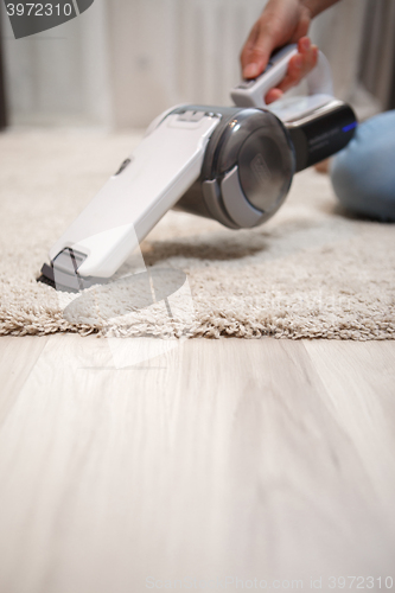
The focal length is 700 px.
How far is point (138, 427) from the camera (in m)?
0.592
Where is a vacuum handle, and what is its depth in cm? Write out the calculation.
Position in the image: (276, 75)
Opposite edges: (230, 93), (330, 68)
Apparent size = sqrt((330 - 230)**2 + (93 - 68)**2) = 103 px
Real size ~ 13.0 cm
Distance from the camera = focal length * real size / apparent size = 700 * 13.0 / 103 = 88.3 cm
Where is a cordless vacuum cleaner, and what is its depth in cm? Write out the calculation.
Position in the image: (205, 171)
Opposite edges: (42, 271), (331, 95)
Apparent size = sqrt((331 - 42)**2 + (271 - 95)**2) = 338 px
Real size ~ 38.9 cm
Distance from the camera = focal length * real size / apparent size = 700 * 38.9 / 338 = 80.6 cm
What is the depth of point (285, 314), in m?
0.714
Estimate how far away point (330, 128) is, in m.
0.930
